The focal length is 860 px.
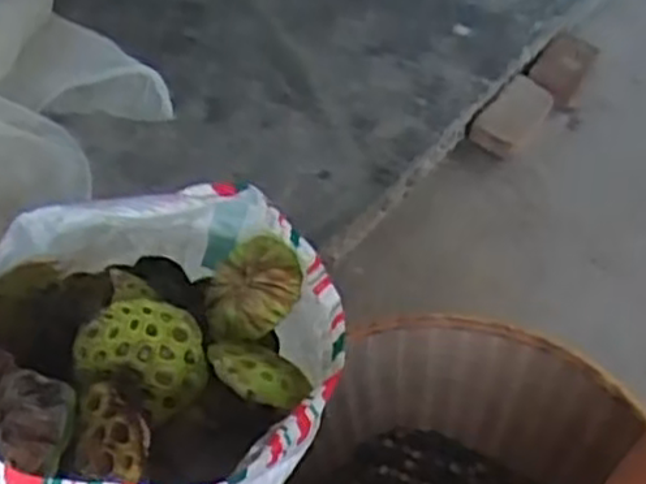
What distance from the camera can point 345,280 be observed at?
5.731ft

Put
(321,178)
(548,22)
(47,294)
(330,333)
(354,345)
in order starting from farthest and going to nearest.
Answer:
(548,22), (321,178), (354,345), (47,294), (330,333)

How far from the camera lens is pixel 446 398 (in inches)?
51.58

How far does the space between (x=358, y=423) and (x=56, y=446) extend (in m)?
0.743

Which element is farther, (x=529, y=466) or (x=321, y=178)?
(x=321, y=178)

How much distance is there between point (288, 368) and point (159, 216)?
203 millimetres

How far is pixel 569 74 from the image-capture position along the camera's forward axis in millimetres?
2059

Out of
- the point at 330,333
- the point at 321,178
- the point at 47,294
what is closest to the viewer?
the point at 330,333

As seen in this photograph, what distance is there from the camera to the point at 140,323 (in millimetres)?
722

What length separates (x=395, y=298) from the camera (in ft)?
5.887

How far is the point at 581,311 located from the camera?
1.774 meters

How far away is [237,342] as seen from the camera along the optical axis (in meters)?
0.749

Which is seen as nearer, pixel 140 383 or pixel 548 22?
pixel 140 383

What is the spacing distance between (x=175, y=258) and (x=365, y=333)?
383 mm

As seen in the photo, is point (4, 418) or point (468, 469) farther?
point (468, 469)

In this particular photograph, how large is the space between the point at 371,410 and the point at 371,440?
0.196 feet

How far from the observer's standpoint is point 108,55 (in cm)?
190.5

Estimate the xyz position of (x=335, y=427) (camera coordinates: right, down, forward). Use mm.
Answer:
(19, 286, 1331)

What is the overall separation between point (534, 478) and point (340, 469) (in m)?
0.292

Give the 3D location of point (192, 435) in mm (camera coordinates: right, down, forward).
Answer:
(-110, 163, 726)

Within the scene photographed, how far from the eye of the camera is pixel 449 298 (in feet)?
5.925

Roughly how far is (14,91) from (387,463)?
3.665 ft

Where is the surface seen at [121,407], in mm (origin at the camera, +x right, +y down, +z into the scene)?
(-158, 130, 673)
